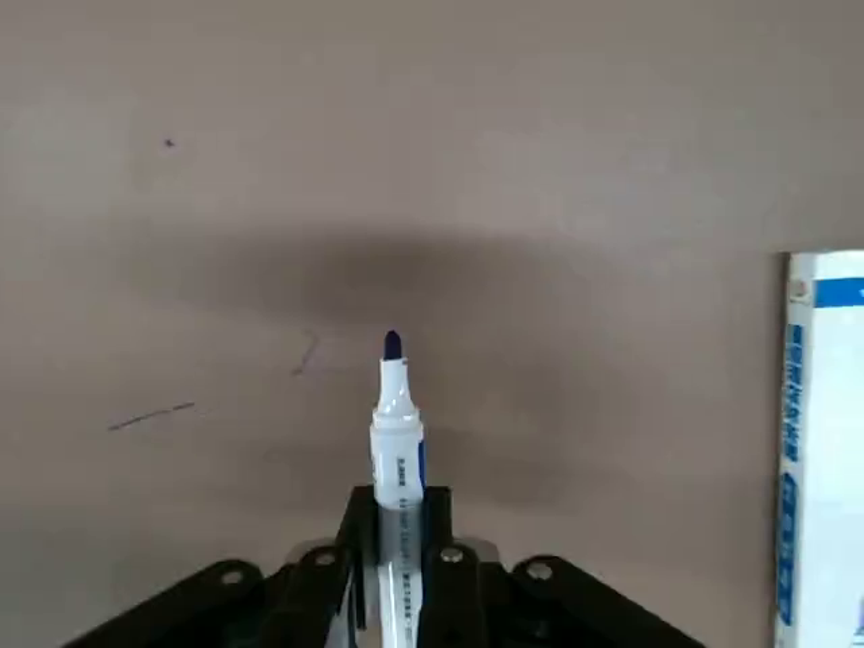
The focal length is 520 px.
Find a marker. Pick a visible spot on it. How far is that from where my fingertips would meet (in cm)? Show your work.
Where the fingertips would meet: at (405, 509), depth ~ 15.6 cm
Marker: at (397, 428), depth ~ 13.4 cm
Ahead = object depth - fingertip depth = 13.4 - 15.6 = -2.2 cm
Right of the fingertips ~ -0.1 cm
Down from the fingertips ~ -2.9 cm
Total distance = sqrt(ahead**2 + right**2 + down**2) = sqrt((-2.2)**2 + (-0.1)**2 + (-2.9)**2) = 3.6 cm
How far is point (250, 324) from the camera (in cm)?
20.9
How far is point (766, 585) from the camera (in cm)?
19.9
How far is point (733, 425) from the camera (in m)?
0.191
